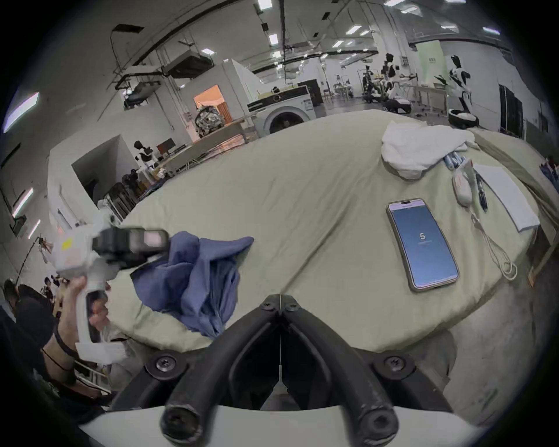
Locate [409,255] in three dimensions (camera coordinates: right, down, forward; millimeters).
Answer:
(167, 41, 167)

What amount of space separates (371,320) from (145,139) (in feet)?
21.089

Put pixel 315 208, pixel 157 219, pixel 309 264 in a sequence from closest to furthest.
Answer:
pixel 309 264 < pixel 315 208 < pixel 157 219

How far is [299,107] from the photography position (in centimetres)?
127.3

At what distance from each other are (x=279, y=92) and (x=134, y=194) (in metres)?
4.933

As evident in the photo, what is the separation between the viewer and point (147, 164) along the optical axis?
295.5cm

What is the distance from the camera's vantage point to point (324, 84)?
5.368 m

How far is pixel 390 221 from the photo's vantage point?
0.711 ft

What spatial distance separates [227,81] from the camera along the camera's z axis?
435.4 centimetres

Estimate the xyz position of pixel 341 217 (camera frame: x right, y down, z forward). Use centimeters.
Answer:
(10.2, -1.0, 26.2)

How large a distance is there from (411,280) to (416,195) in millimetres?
170

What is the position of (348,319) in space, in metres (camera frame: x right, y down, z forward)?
(0.077, 0.107, 0.155)

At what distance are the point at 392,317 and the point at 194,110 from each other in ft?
24.284

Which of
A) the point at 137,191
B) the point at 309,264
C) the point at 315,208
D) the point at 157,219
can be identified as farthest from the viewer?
the point at 137,191

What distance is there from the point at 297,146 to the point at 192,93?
693.8 cm

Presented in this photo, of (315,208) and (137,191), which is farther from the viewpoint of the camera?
(137,191)

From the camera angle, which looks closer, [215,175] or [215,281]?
[215,281]

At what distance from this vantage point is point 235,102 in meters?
4.944

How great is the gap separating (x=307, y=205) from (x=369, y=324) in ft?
0.764

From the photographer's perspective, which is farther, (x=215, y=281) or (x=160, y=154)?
(x=160, y=154)

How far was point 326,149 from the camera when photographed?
1.578 ft

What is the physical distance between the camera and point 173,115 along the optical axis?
4418 mm

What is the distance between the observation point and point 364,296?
0.166 m
